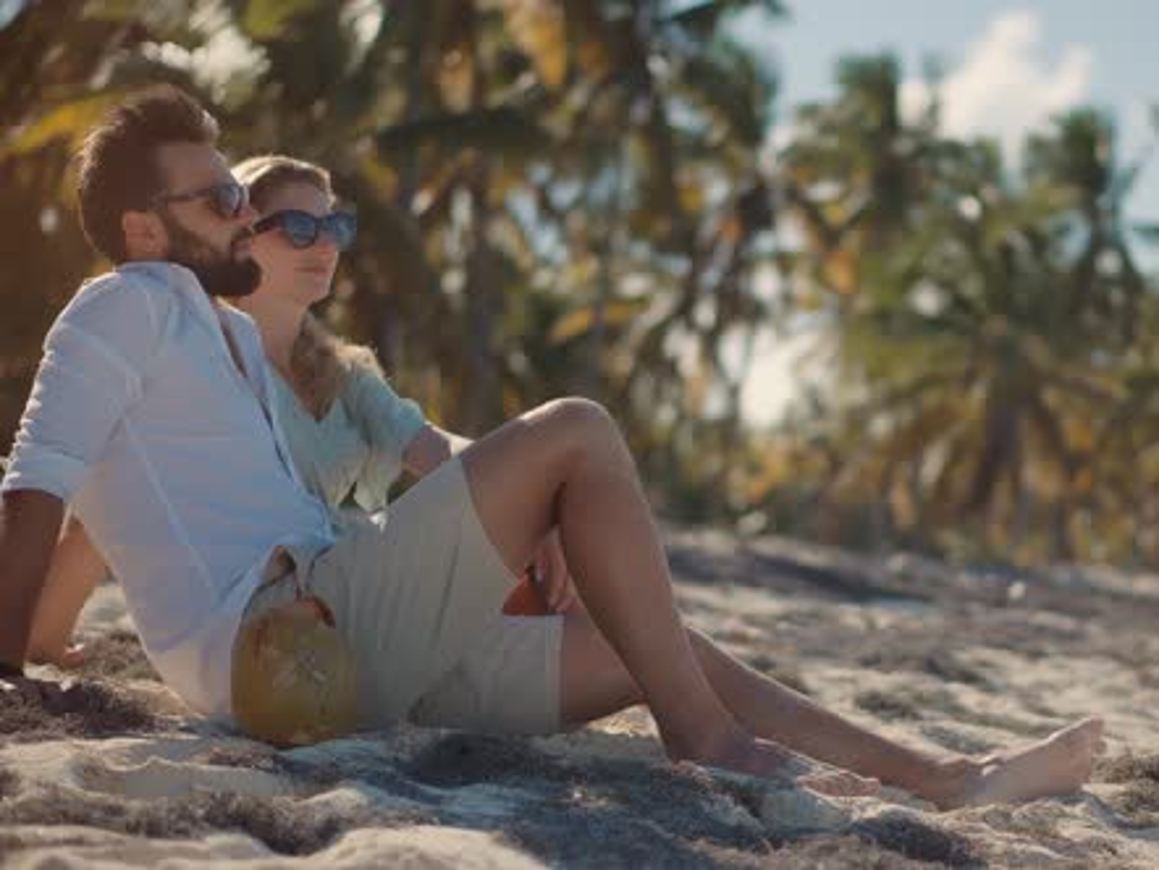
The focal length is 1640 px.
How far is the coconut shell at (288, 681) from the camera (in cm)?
275.0
